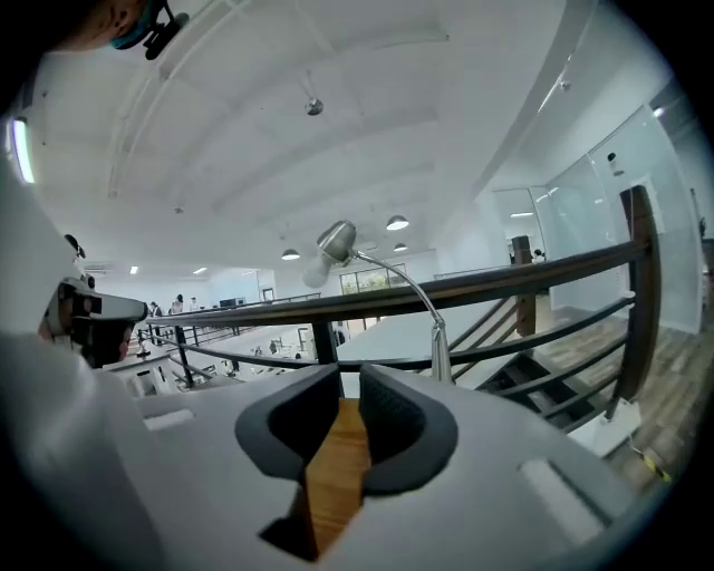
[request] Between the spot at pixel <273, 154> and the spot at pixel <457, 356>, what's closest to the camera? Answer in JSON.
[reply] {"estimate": "spot at pixel <457, 356>"}
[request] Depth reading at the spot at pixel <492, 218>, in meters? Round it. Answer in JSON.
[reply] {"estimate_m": 2.4}
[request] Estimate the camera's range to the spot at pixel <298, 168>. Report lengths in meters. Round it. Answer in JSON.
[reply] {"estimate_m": 3.0}
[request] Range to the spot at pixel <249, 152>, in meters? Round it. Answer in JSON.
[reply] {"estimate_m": 2.2}
